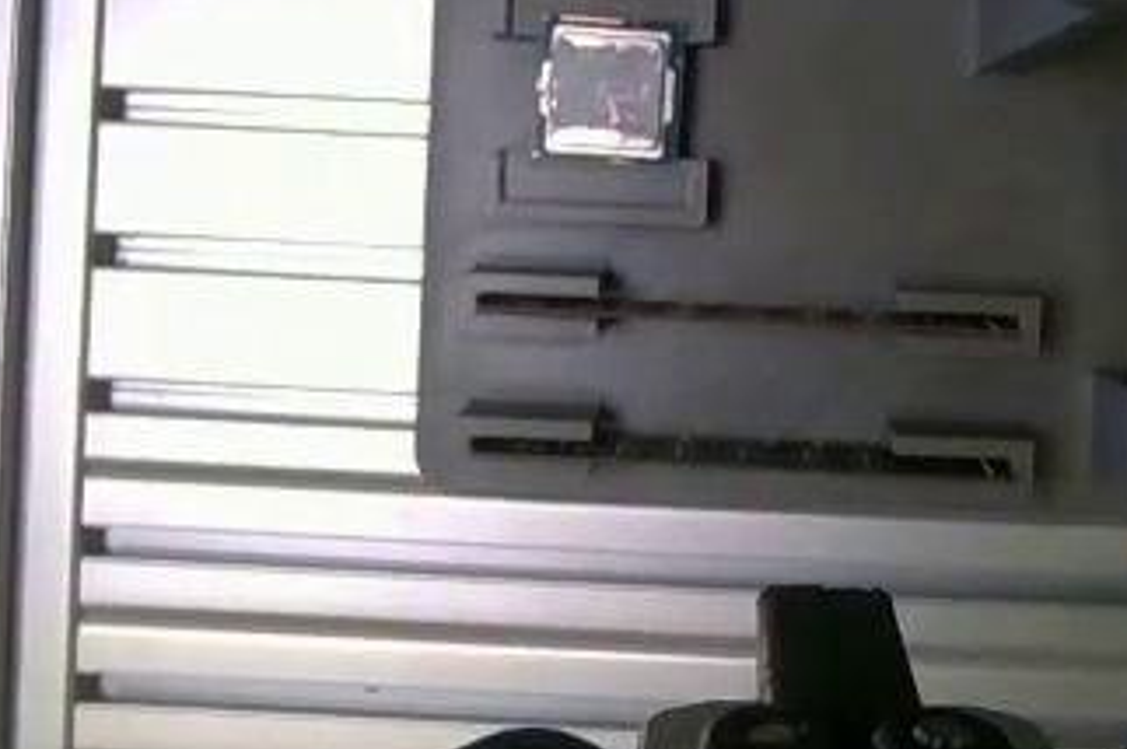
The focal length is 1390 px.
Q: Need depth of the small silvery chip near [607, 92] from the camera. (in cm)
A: The photo places the small silvery chip near [607, 92] at a depth of 35.1 centimeters.
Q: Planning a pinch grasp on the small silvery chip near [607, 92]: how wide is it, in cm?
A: Side to side, the width of the small silvery chip near [607, 92] is about 3.5 centimeters.
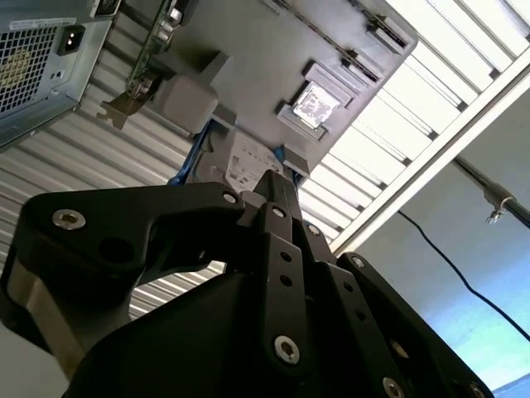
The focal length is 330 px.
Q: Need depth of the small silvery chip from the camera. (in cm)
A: The photo places the small silvery chip at a depth of 32.6 centimeters.
